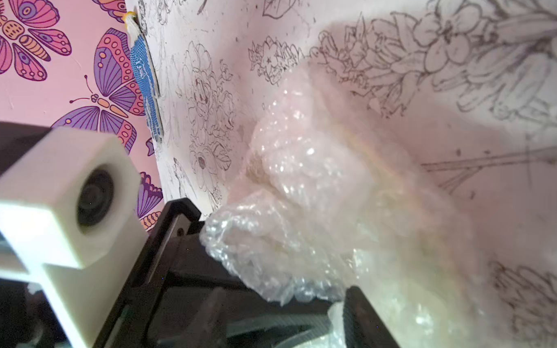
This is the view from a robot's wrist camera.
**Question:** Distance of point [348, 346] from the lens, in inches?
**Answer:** About 3.8 in.

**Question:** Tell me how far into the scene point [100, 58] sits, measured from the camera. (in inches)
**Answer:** Looks like 23.5 in.

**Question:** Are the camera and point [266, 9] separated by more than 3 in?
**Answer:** Yes

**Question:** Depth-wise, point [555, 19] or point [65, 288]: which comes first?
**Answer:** Point [555, 19] is in front.

